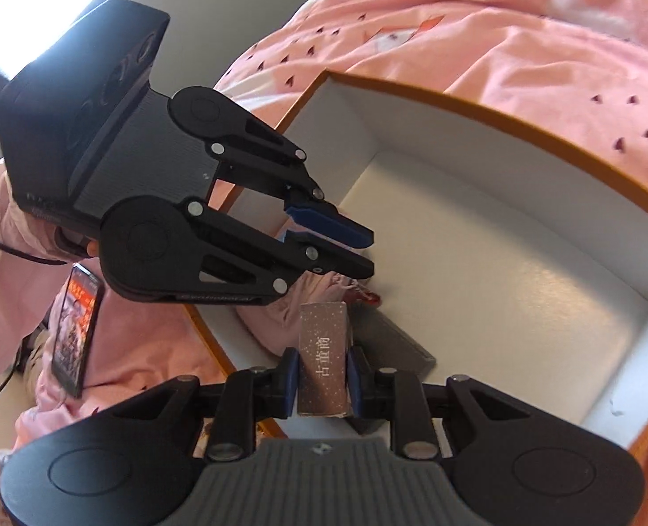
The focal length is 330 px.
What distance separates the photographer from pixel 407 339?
0.237 m

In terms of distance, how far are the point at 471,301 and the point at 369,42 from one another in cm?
34.5

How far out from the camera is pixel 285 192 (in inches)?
7.26

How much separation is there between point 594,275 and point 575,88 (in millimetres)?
168

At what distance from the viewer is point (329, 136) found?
264 millimetres

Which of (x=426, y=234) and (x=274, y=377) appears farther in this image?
(x=426, y=234)

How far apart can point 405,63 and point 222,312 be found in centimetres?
31.2

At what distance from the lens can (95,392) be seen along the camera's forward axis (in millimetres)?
307

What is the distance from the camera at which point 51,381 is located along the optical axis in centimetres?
33.3

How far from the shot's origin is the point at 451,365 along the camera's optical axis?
222 mm

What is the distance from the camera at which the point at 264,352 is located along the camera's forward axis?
0.261 metres

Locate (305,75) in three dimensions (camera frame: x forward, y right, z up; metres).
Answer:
(0.358, -0.022, 0.230)

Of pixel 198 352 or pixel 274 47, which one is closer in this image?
pixel 198 352

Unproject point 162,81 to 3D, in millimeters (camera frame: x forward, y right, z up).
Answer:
(1089, -659, 755)

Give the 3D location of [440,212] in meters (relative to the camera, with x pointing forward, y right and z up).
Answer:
(0.261, 0.097, 0.043)

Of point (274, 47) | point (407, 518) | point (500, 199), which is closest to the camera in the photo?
point (407, 518)

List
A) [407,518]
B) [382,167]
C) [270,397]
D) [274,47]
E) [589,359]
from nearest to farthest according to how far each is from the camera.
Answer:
[407,518], [270,397], [589,359], [382,167], [274,47]

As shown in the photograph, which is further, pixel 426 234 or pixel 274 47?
pixel 274 47

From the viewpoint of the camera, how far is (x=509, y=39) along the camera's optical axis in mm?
252

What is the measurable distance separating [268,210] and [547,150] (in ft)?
0.709

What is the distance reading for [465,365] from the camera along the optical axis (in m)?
0.216

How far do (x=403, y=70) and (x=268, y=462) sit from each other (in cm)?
36.1

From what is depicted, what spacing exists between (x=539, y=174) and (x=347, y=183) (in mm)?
182
